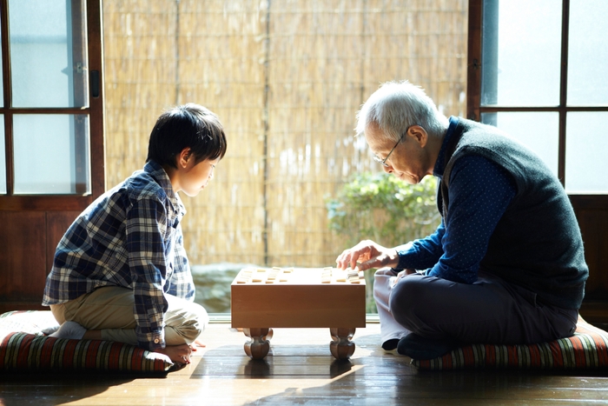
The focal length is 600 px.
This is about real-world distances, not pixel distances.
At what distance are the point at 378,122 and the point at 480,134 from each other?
13.0 inches

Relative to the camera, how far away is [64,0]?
8.95ft

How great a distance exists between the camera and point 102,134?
9.00 ft

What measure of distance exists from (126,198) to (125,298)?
1.09ft

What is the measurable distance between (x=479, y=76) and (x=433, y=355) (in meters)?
1.34

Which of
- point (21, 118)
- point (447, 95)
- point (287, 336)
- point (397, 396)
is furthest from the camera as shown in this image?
point (447, 95)

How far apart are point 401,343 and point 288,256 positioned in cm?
286

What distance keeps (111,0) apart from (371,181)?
2459 millimetres

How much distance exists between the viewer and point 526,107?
2.73 meters

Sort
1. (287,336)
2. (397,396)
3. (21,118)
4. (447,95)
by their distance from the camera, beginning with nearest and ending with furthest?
(397,396) → (287,336) → (21,118) → (447,95)

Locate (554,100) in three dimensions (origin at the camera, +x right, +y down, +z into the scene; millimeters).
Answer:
(1137, -465, 2744)

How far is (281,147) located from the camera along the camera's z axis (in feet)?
15.5

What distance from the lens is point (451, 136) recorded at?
201 centimetres

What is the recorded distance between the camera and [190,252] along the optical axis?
15.9 feet

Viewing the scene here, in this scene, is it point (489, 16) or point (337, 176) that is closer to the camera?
point (489, 16)

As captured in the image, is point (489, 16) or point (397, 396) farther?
point (489, 16)

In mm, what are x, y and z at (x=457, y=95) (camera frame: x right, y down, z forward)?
(1155, -811, 4555)

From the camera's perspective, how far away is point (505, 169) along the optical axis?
5.95ft

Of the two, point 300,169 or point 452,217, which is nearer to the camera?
point 452,217

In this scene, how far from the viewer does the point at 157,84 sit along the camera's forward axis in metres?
4.67

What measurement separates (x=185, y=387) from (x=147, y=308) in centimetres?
28

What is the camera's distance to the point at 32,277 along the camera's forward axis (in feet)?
9.08

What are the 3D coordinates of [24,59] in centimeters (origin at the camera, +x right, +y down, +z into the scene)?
(-128, -66, 278)
